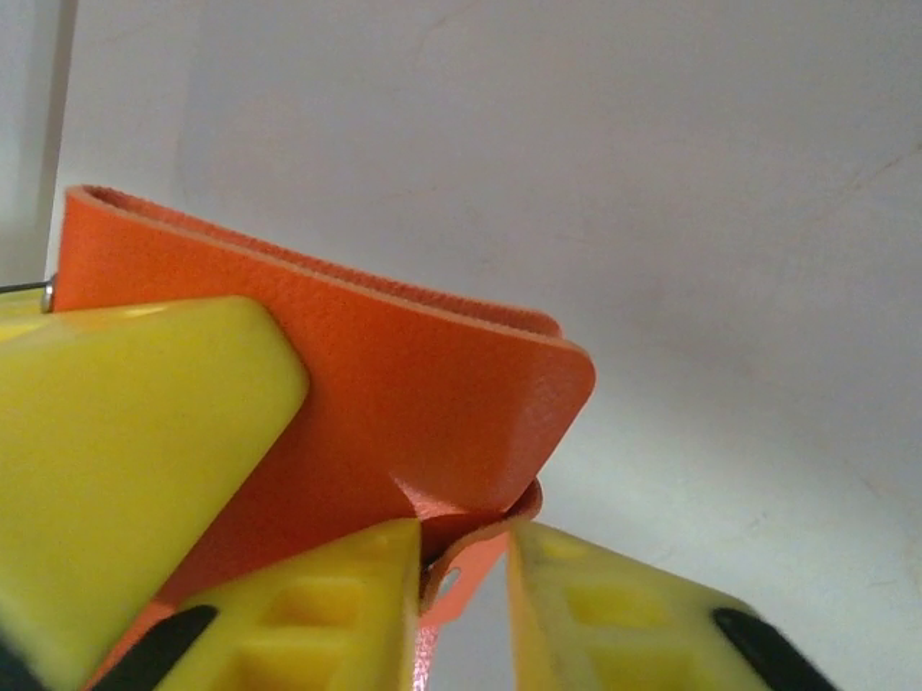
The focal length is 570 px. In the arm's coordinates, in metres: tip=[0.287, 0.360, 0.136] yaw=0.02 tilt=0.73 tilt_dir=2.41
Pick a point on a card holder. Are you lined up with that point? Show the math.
Card holder: at (388, 402)
Going straight down, the gripper lands at: (466, 547)
Error right in the picture ≈ 0.001 m
Error up in the picture ≈ 0.026 m
Picture right, in the arm's axes = (cos(yaw), sin(yaw)) = (cos(0.02), sin(0.02)) = (1.000, 0.020)
Picture up, in the arm's axes = (-sin(yaw), cos(yaw)) = (-0.020, 1.000)
Move = error right · picture right + error up · picture up = 0.001 · (1.000, 0.020) + 0.026 · (-0.020, 1.000) = (0.000, 0.026) m
New position = tip + move = (0.287, 0.360) + (0.000, 0.026) = (0.287, 0.386) m
Distance to move = √(0.000² + 0.026²) = 0.026 m
Lined up (within 0.02 m)? 0.026 ≥ 0.02, so no
